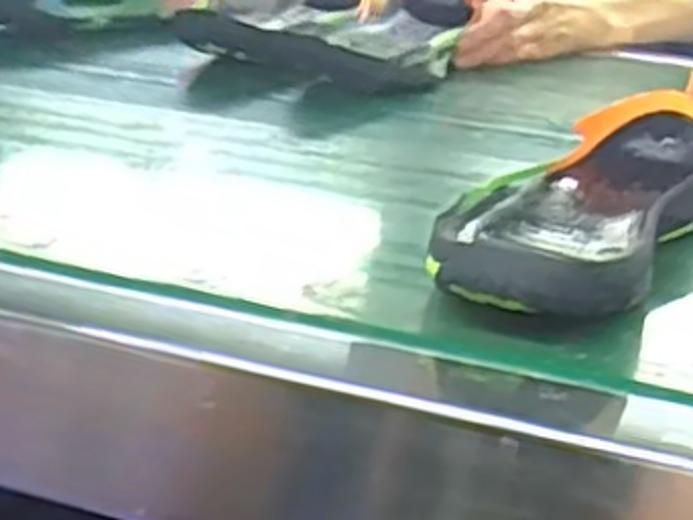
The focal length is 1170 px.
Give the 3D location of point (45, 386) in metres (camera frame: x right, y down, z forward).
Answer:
(-0.229, 0.102, 1.006)

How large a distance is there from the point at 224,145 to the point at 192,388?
0.344 metres

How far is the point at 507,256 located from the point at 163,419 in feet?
2.098

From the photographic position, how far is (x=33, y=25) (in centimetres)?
101.0

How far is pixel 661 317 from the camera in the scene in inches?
20.84

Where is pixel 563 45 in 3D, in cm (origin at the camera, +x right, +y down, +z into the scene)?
(18.6, -18.4, 98.7)

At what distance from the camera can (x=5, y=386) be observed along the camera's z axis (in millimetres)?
999

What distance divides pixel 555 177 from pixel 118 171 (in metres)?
0.232

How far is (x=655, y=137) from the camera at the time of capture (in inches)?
24.16

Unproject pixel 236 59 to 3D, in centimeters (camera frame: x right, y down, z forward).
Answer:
(-7.5, -14.8, 91.0)

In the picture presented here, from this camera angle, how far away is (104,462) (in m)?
1.012

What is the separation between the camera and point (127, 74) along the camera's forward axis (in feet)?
3.102

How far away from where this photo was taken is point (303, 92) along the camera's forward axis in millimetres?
884

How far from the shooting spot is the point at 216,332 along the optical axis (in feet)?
1.482

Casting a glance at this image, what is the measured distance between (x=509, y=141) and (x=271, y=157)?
150 millimetres

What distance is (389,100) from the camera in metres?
0.865
